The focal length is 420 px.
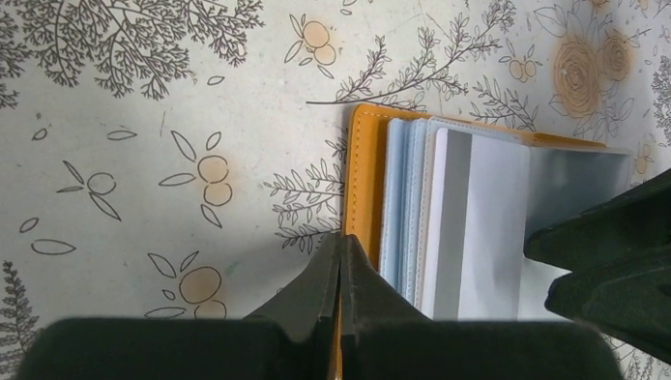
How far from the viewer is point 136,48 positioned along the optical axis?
12.4cm

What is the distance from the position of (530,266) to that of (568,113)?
85 millimetres

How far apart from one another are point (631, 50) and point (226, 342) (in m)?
0.297

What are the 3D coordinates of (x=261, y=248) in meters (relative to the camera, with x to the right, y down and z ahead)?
(-0.025, 0.020, 0.141)

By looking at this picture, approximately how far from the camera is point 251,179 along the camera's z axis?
139 millimetres

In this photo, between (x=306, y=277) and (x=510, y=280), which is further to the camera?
(x=510, y=280)

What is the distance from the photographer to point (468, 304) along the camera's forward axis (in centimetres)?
16.6

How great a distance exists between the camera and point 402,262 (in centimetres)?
15.5

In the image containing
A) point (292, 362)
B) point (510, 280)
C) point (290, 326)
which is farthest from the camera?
point (510, 280)

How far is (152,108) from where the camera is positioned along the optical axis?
126 millimetres

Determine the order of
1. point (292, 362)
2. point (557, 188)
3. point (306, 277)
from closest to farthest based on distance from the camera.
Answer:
1. point (292, 362)
2. point (306, 277)
3. point (557, 188)

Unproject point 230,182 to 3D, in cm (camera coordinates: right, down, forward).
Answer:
(-3.4, -0.2, 13.6)

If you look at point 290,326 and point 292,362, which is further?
point 290,326

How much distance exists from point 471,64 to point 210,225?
0.131 meters

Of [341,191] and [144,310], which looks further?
[341,191]

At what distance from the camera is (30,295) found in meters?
0.112

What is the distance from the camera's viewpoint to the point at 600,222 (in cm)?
18.0

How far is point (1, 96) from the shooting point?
110 millimetres

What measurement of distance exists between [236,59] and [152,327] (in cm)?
11.8

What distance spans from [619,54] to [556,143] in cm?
8.7

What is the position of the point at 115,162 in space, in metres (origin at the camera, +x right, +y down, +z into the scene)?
(-0.064, -0.008, 0.122)

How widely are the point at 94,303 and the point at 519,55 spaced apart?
0.661 ft

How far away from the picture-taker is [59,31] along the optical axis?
0.116 m
